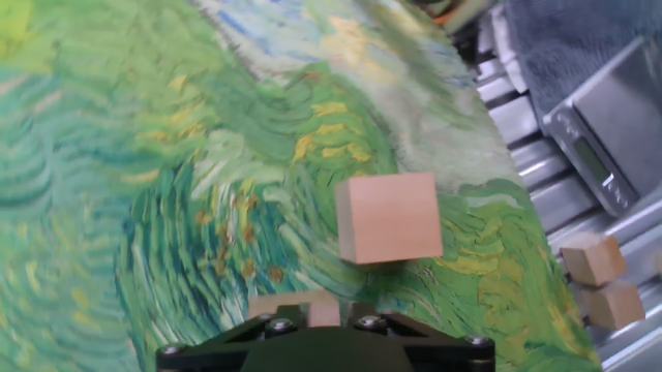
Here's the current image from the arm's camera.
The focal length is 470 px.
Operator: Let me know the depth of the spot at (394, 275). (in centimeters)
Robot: 37 cm
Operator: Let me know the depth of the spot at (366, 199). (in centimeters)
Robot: 31 cm
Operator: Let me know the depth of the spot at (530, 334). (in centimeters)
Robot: 38 cm
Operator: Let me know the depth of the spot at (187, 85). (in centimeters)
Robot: 35 cm
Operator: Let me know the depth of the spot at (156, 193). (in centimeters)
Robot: 34 cm
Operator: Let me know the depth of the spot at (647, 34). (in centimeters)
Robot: 41 cm
